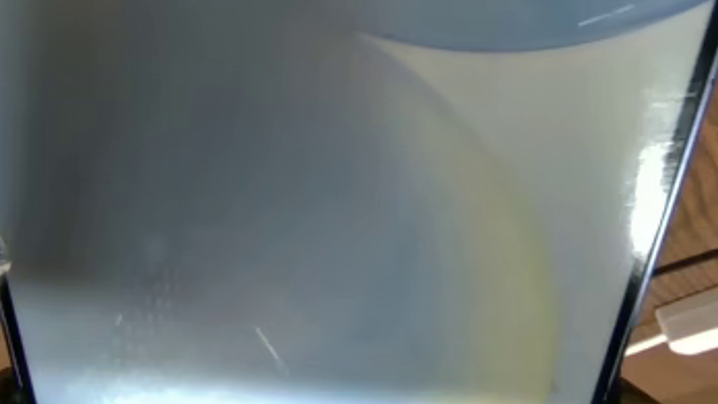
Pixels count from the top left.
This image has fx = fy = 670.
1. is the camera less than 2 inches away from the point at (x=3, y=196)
No.
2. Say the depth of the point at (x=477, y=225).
Around 7.5 centimetres.
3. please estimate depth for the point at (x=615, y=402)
Around 8.6 centimetres.
